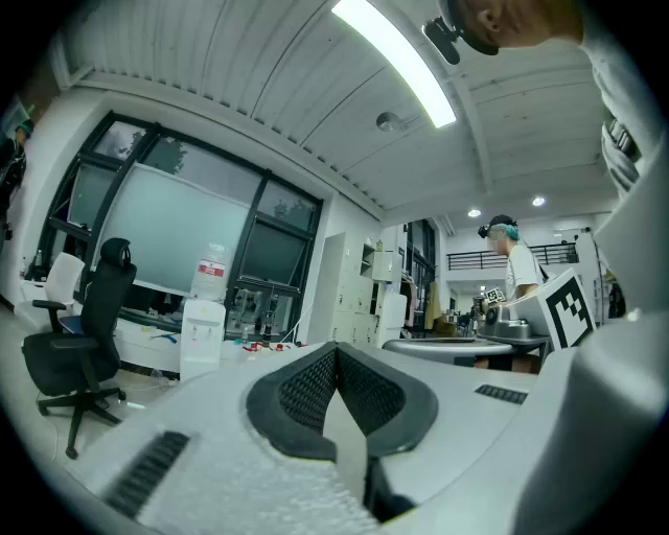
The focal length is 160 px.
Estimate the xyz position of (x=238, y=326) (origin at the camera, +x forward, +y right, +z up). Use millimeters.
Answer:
(1767, -1220, -800)

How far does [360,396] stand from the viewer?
0.074m

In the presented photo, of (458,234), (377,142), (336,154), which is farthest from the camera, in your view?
(458,234)

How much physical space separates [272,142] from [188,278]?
1865 millimetres

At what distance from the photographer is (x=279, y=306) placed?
2.168m

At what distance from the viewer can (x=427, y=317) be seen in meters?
2.662

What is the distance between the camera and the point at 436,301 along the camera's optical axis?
103.39 inches

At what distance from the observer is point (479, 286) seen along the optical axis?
491.5 centimetres

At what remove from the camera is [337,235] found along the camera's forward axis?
1.909 m

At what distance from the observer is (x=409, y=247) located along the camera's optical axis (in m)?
4.356

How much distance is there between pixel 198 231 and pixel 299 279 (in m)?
1.400

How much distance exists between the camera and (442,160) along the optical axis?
5.184 feet

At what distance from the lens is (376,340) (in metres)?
1.992

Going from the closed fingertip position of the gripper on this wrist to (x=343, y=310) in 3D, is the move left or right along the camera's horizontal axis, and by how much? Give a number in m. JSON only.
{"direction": "right", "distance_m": 0.092}

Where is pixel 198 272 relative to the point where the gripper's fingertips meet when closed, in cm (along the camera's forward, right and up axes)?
(85.8, -102.8, -0.6)

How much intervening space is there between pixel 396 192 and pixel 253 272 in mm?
2525

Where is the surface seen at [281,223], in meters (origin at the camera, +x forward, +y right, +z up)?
(2.002, -0.696, 0.550)

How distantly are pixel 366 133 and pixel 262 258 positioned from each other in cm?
197.8

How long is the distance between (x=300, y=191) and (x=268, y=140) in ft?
2.850

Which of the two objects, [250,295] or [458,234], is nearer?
[250,295]

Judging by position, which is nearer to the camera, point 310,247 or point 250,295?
point 250,295

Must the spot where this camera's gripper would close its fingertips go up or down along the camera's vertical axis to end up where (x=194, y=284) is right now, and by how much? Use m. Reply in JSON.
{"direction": "down", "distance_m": 0.100}

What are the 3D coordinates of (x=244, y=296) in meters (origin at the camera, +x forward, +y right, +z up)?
(1.796, -1.124, -0.400)

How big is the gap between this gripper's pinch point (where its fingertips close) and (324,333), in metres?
1.643

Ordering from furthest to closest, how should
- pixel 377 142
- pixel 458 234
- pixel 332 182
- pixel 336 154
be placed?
pixel 458 234 > pixel 332 182 > pixel 336 154 > pixel 377 142

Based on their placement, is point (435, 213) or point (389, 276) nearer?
point (389, 276)

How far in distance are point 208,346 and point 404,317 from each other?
2488mm
